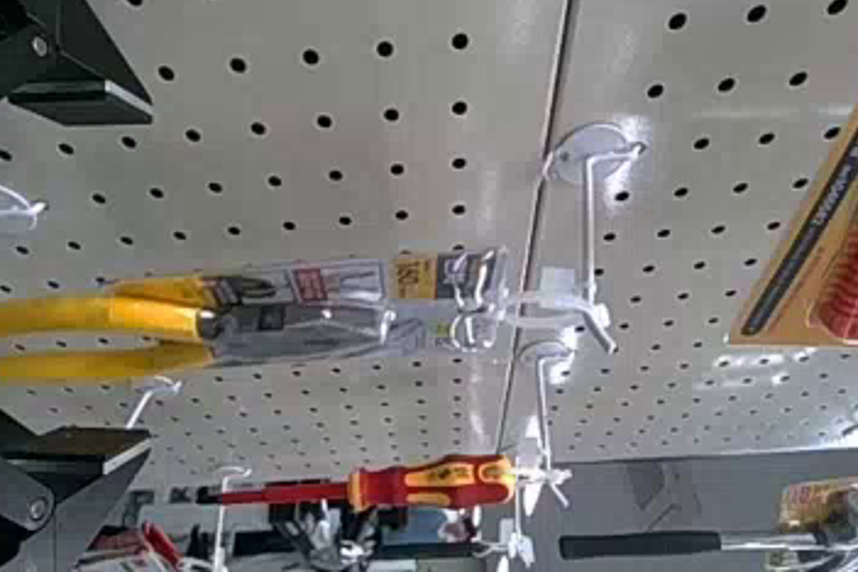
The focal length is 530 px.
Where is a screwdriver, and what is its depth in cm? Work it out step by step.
Location: (465, 480)
Edge pixels: (364, 470), (365, 509)
Size in the image = sqrt((365 - 364)**2 + (509 - 470)**2) = 39 px
Actual size ~ 2.4 cm
Depth = focal length * actual size / size in the image = 530 * 2.4 / 39 = 32.6 cm
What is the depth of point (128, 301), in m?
0.179
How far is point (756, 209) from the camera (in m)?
0.277
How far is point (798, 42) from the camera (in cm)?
20.8
